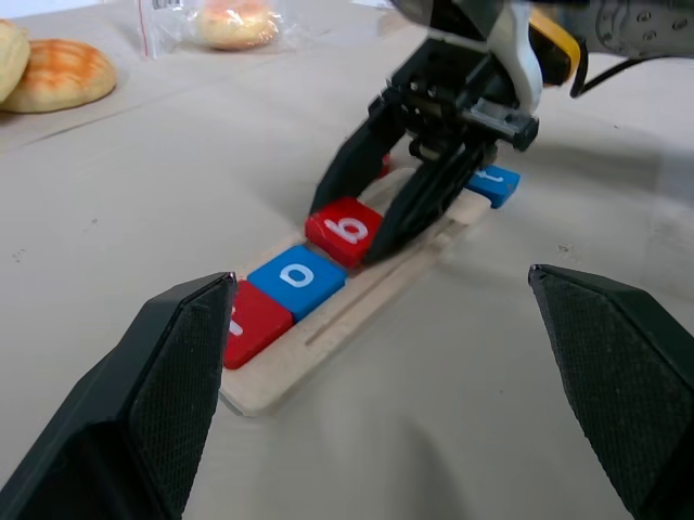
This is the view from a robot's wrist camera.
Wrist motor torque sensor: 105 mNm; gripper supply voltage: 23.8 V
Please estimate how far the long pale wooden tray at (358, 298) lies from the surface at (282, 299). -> 3.3cm
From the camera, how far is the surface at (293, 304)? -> 17.0cm
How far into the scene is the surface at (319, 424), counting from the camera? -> 14.2cm
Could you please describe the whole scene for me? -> A black robotic gripper is holding a lettered tile over a narrow wooden tray on a pale tabletop, with other red and blue tiles in and around the tray. Round, bread-like items sit towards the back, one of them in a clear plastic bag. The dark jaws of the camera's own gripper frame the view on the left and right.
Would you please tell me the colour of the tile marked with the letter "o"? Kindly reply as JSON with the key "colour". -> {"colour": "blue"}
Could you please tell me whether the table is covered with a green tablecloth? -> No, it isn't.
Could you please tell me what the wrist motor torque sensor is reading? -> The wrist motor torque sensor is reading 105 mNm.
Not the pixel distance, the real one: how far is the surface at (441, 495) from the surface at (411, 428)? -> 2.2cm
